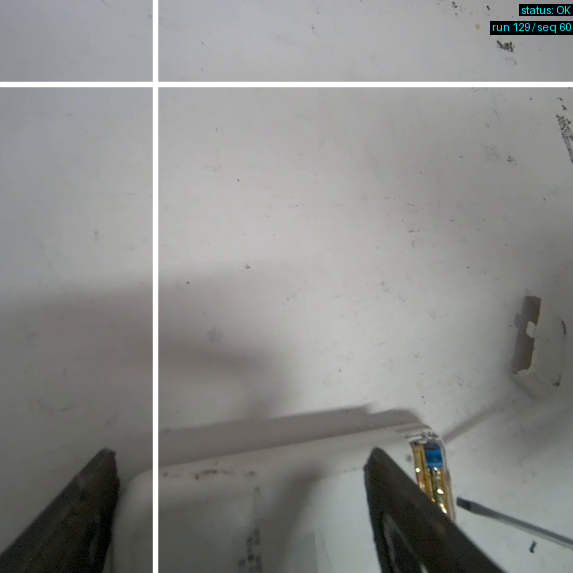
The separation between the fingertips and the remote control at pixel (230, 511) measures 1.2 cm.
